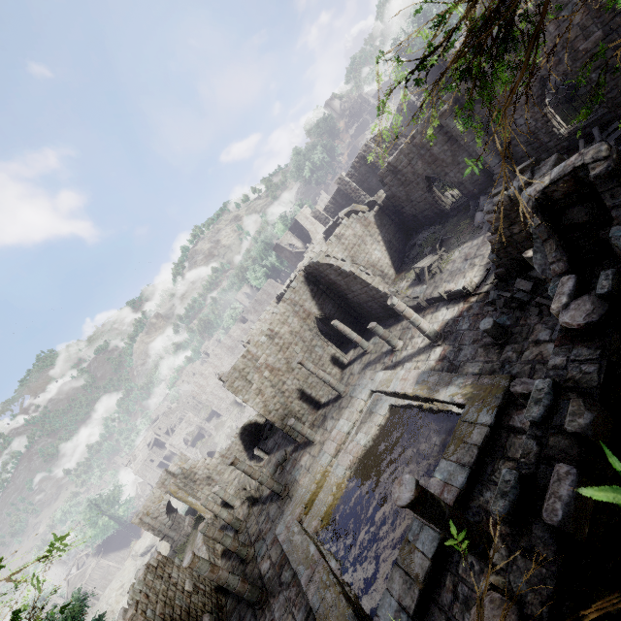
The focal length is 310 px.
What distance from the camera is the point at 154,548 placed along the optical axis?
5275cm

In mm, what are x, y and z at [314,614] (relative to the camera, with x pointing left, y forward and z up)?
(-151, 10727, -10509)

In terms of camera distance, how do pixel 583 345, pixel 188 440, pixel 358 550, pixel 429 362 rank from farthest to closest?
pixel 188 440 → pixel 429 362 → pixel 358 550 → pixel 583 345

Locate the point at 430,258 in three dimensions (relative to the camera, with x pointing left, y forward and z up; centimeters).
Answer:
(-842, 2181, 365)

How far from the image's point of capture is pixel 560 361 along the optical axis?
435 cm

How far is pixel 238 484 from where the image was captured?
2595 cm

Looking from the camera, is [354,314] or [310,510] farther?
[354,314]

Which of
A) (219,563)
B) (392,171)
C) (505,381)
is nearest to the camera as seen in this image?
(505,381)

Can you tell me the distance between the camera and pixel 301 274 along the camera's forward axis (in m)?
24.2

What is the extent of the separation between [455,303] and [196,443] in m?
67.6

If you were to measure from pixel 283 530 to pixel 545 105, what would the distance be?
994 inches

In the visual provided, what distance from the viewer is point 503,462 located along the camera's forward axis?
29.2 feet

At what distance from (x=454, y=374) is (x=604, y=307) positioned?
9077 millimetres

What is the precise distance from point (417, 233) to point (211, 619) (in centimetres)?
2610

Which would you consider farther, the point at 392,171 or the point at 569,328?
the point at 392,171

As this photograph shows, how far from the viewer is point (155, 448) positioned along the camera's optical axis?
70562 millimetres

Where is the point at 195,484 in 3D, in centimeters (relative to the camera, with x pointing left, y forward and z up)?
(1026, 2770, -1554)

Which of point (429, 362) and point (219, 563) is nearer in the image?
point (429, 362)

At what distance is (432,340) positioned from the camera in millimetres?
15109

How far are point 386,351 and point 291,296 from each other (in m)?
8.30

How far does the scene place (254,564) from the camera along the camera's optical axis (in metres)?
16.3

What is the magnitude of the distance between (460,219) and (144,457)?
75.6 meters

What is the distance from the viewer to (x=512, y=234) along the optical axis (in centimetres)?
1143
